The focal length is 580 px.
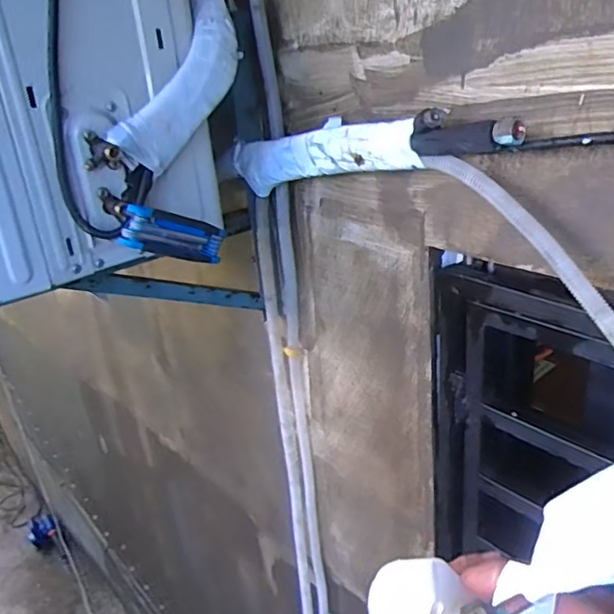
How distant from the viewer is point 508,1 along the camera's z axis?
49.9 centimetres

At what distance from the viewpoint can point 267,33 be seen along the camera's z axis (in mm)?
706

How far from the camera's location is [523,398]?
2.446 ft

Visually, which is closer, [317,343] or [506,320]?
[506,320]

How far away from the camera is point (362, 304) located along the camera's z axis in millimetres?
810

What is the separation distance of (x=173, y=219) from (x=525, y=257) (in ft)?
1.160

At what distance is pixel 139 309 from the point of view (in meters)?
1.446

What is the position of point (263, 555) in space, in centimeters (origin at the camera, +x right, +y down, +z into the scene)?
(-10.6, 60.9, 145.1)

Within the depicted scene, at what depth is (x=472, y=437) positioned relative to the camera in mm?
735

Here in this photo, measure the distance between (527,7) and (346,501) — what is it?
802 millimetres

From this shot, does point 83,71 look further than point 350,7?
No

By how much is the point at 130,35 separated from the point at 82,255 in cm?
23.6

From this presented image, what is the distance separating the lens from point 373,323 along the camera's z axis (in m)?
0.807

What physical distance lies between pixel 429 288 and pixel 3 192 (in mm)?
477

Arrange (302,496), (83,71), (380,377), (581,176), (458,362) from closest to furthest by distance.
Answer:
1. (581,176)
2. (83,71)
3. (458,362)
4. (380,377)
5. (302,496)

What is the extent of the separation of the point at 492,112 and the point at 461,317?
0.238m

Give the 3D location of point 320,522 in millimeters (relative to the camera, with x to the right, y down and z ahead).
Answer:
(25, 396, 1084)

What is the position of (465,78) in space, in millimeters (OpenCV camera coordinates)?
(157, -226, 559)

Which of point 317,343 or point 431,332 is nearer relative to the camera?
point 431,332

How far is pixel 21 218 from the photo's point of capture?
56.9cm

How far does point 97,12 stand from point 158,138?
0.429 ft

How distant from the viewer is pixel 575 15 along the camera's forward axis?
1.522 feet

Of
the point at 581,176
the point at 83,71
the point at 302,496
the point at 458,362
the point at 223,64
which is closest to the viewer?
the point at 581,176
